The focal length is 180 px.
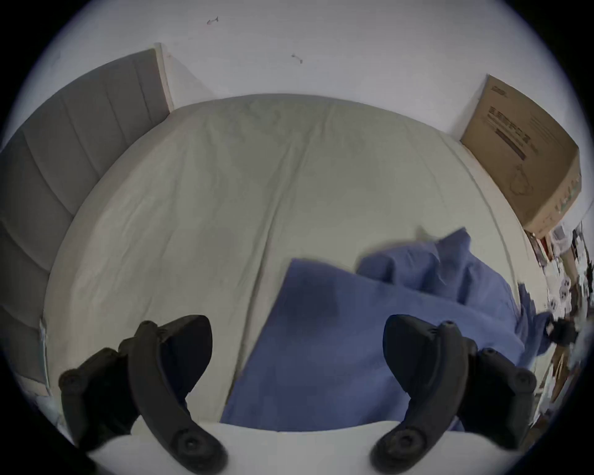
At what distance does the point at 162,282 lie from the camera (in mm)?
150

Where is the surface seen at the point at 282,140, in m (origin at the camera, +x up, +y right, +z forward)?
(0.191, -0.029, 0.308)

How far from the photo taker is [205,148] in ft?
0.954

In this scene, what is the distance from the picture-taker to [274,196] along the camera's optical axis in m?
0.221

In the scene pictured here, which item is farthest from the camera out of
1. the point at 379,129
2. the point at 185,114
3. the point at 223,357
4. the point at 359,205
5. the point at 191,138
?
the point at 185,114

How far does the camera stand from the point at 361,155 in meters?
0.297

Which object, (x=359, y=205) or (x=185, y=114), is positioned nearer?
(x=359, y=205)

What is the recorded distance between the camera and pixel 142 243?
0.566 ft

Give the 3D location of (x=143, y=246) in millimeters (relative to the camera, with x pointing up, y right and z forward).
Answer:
(-10, -198, 170)

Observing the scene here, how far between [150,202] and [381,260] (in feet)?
1.095

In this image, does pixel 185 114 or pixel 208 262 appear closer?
pixel 208 262

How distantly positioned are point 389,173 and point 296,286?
255 millimetres

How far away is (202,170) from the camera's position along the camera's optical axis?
0.250 meters

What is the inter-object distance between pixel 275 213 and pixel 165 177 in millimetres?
225

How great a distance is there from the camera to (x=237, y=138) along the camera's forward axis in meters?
0.314

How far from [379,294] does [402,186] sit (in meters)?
0.202

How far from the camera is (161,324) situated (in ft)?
0.414

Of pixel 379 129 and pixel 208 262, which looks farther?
pixel 379 129

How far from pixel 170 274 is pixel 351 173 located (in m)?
0.284

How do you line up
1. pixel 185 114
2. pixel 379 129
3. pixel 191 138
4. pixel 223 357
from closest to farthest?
1. pixel 223 357
2. pixel 191 138
3. pixel 379 129
4. pixel 185 114

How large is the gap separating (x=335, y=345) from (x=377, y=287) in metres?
0.069

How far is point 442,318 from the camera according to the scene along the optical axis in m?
0.135

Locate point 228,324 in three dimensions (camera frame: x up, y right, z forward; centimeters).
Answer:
(-7.7, -6.1, 13.7)
